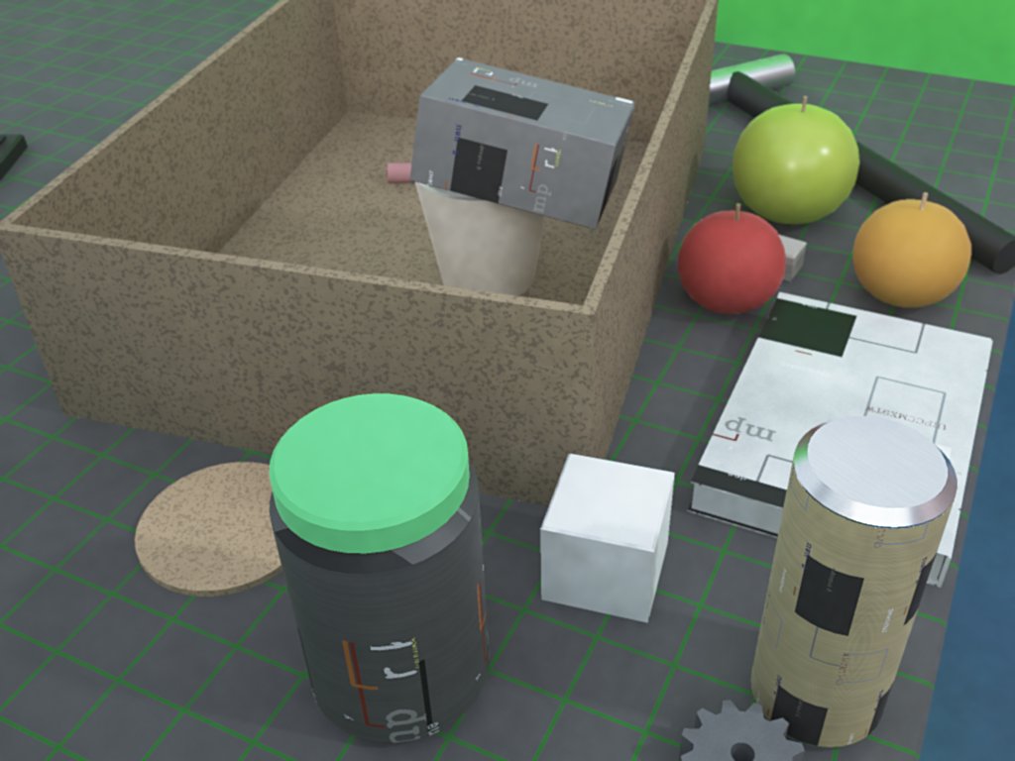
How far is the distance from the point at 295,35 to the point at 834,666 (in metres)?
0.593

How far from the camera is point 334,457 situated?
37.5cm

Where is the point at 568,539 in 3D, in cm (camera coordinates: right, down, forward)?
(2.6, 6.8, 45.2)

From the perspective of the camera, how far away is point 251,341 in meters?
0.516

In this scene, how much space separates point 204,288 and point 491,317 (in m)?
0.142

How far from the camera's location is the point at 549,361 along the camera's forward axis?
47.1cm

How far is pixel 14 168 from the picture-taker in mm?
827

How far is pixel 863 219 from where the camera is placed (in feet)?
2.405

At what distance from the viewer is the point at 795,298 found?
0.626 meters

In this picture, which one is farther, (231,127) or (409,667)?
(231,127)

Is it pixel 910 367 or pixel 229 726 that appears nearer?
pixel 229 726

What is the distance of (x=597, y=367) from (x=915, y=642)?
18.2cm

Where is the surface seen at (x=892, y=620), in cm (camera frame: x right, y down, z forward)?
(13.4, 8.4, 37.0)

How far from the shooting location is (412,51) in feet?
2.732

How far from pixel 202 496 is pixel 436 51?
1.444 ft

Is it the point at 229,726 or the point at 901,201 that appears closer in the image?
the point at 229,726

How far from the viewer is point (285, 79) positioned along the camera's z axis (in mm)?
771
